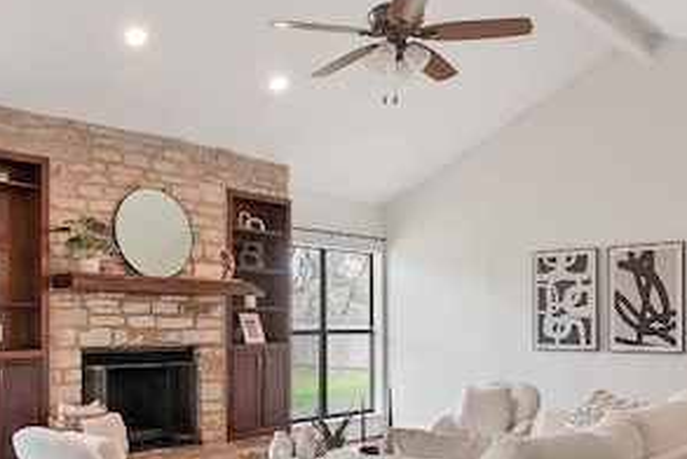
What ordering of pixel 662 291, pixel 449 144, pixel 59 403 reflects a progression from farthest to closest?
pixel 449 144 > pixel 662 291 > pixel 59 403

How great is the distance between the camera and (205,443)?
6025mm

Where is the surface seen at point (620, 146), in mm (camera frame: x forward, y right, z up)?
(6884, 2519, 722)

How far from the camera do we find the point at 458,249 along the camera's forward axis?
7969 mm

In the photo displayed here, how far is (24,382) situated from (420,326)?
4501mm

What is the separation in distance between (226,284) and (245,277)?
2.60 ft

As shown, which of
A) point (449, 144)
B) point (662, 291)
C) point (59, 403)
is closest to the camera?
point (59, 403)

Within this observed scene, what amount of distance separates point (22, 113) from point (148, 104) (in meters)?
0.94

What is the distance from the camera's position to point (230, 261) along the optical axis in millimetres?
6410

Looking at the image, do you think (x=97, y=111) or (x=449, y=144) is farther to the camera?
(x=449, y=144)

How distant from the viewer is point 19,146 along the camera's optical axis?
5299 millimetres

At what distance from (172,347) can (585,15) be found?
163 inches

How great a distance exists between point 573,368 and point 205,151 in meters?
4.00

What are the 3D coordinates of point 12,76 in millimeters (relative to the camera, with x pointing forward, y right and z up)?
(5001, -2265, 1026)

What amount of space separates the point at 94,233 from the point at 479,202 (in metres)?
4.08

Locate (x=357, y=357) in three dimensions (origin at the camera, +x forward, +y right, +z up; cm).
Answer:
(848, 16, -154)

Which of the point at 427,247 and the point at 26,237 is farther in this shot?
the point at 427,247

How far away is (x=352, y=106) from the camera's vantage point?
664 cm

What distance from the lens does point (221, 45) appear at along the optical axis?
17.6 feet

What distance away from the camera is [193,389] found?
6130mm

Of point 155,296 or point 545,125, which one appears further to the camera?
point 545,125

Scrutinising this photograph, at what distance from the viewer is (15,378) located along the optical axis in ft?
16.4

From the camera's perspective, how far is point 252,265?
22.8ft
